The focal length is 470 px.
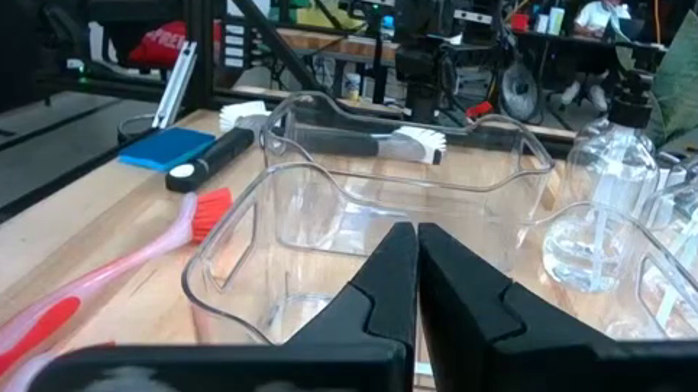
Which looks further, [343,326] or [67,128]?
[67,128]

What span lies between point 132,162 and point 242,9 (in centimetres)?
30.3

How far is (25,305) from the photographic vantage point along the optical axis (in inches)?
13.42

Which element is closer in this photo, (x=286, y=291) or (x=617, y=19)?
(x=286, y=291)

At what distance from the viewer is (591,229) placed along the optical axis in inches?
15.27

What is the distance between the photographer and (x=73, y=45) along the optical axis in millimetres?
799

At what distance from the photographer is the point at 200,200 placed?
1.457 ft

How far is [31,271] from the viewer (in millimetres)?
375

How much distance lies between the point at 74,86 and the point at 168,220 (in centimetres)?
50.8

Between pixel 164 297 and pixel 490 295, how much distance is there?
0.334 m

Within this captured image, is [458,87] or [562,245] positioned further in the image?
[458,87]

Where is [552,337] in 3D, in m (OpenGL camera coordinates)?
(0.026, -0.018, -0.059)

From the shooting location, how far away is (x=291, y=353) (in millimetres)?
36

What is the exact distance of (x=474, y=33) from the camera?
0.602 metres

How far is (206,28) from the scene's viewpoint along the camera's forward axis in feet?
2.382

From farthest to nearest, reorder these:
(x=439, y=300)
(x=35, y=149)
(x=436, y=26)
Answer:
1. (x=35, y=149)
2. (x=436, y=26)
3. (x=439, y=300)

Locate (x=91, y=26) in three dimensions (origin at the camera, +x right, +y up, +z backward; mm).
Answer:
(-437, 290, -817)

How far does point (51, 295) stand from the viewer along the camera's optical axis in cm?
32.2

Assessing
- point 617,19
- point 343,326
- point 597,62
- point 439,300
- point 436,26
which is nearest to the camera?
point 343,326

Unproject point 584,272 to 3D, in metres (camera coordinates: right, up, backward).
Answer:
(0.208, -0.068, -0.405)

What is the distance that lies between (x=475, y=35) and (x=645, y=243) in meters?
0.380

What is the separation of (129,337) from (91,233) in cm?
14.7

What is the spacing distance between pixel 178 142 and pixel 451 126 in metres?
0.409
